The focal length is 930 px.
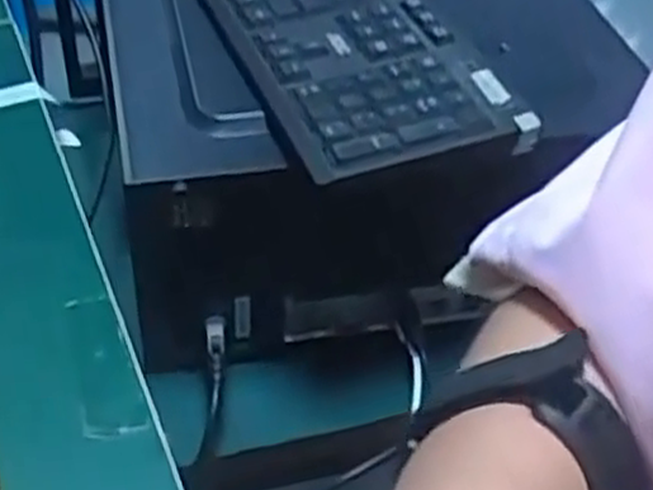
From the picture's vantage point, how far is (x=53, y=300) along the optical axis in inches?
12.23

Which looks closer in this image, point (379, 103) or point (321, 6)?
point (379, 103)

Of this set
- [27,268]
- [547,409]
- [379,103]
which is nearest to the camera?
[547,409]

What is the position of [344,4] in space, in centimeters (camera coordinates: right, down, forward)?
(1.1, -15.9, 62.2)

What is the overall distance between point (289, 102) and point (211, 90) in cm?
4.9

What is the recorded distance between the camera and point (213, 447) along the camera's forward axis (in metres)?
0.606

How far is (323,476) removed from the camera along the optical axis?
62.0 cm

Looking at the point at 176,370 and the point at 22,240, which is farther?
the point at 176,370

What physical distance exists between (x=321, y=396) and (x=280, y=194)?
158 millimetres

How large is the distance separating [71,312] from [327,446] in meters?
0.347

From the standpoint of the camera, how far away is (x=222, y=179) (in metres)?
0.542

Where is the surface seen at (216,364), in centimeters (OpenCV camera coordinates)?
(-7.1, 7.7, 59.8)

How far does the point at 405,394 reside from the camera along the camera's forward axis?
2.106ft

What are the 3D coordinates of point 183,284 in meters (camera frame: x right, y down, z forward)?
(-0.094, 0.026, 0.604)

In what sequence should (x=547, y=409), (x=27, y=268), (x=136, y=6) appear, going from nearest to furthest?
(x=547, y=409) → (x=27, y=268) → (x=136, y=6)

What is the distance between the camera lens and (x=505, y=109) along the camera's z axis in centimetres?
54.9

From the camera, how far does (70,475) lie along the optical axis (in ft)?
0.853

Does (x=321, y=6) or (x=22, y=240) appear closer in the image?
(x=22, y=240)

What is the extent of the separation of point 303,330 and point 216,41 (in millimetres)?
207

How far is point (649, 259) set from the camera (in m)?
0.264

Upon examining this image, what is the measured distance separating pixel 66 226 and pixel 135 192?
0.678 feet

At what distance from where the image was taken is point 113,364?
29.1 cm

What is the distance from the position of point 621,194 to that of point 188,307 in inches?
15.43
